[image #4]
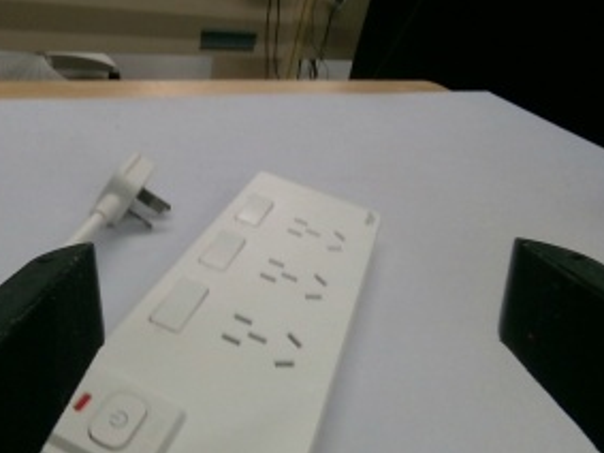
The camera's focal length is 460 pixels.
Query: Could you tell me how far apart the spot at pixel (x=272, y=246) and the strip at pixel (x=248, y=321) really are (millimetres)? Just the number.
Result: 56
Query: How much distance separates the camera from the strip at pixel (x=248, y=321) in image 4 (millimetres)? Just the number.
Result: 194
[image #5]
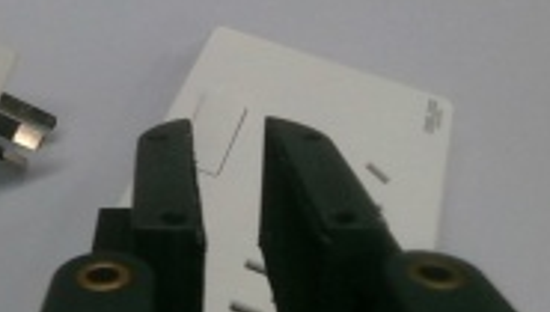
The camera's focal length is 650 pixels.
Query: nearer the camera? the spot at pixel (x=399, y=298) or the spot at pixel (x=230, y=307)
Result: spot at pixel (x=399, y=298)
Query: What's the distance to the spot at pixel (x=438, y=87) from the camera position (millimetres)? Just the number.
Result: 263
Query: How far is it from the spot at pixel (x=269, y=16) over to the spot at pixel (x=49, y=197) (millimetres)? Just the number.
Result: 124
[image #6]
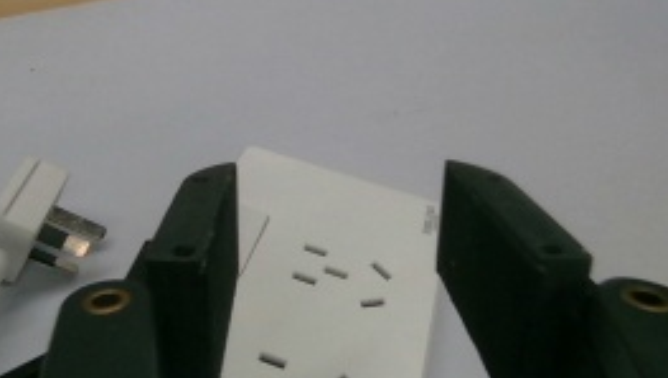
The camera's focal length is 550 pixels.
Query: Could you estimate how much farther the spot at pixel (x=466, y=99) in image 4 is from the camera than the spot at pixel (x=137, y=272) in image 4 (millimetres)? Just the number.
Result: 454
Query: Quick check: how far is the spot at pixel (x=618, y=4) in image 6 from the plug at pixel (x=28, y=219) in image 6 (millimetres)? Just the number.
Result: 453
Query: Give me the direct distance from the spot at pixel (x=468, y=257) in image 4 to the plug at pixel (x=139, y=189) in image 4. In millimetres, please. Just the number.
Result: 221
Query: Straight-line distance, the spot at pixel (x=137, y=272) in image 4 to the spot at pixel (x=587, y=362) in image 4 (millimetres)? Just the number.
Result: 201
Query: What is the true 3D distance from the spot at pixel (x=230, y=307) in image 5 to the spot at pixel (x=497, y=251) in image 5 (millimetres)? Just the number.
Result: 100
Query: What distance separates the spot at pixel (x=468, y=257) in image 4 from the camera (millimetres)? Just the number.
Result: 328
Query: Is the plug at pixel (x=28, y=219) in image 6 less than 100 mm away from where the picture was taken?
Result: No.
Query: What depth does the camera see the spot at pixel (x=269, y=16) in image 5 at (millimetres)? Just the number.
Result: 269
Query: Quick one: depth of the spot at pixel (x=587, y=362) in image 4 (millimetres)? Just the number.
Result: 82
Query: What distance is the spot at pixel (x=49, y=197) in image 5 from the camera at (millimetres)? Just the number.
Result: 194
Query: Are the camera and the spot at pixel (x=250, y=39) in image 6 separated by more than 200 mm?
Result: Yes.
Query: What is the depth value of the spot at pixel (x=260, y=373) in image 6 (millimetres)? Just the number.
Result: 155
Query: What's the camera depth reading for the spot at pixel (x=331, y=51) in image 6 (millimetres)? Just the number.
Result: 328
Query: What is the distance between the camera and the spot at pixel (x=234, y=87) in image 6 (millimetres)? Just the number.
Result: 288
